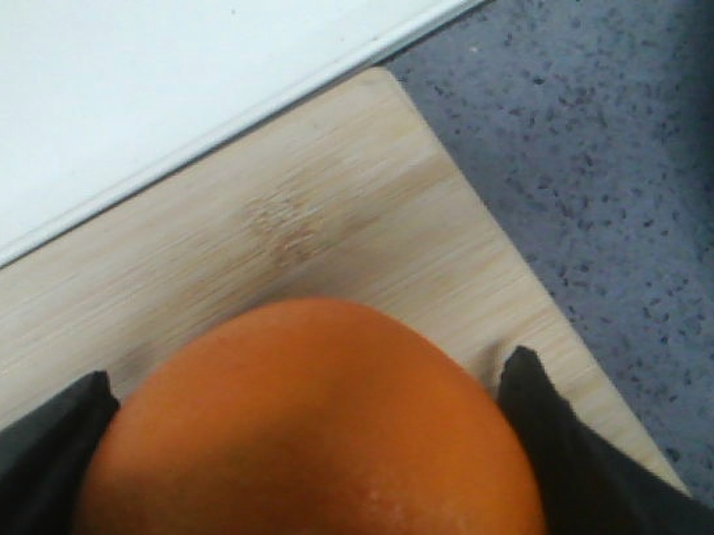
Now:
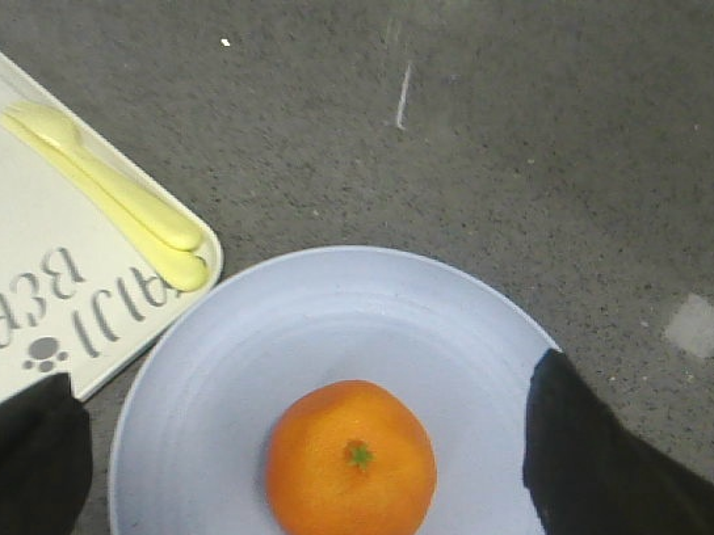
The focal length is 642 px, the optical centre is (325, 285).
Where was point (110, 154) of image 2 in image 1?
out of view
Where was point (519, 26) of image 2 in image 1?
out of view
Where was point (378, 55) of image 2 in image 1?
out of view
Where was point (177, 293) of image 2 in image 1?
out of view
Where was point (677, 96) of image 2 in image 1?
out of view
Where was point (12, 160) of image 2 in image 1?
out of view
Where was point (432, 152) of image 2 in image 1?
out of view
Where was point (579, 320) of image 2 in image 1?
out of view
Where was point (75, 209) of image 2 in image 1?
out of view
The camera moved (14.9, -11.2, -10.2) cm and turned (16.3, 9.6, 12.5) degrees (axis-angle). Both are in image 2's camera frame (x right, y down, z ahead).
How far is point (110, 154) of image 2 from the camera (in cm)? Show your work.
In image 1: out of view, so can't triangulate
Depth by eye ~ 38.3 cm
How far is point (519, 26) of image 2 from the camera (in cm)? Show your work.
In image 1: out of view, so can't triangulate
Depth by eye ~ 48.3 cm
